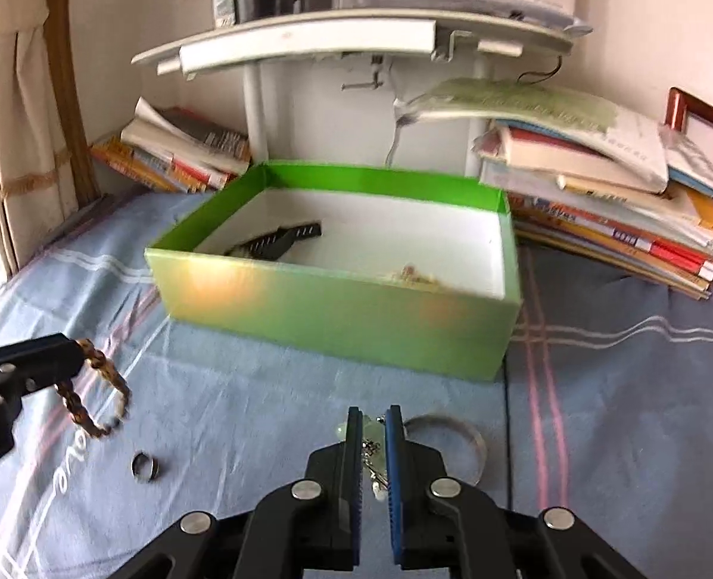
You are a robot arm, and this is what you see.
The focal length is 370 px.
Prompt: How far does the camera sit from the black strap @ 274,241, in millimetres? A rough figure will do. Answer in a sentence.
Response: It's roughly 360 millimetres from the lens.

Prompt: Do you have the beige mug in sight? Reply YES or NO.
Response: NO

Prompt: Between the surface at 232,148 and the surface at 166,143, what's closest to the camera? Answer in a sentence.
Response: I'd say the surface at 166,143.

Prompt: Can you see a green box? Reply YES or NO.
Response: YES

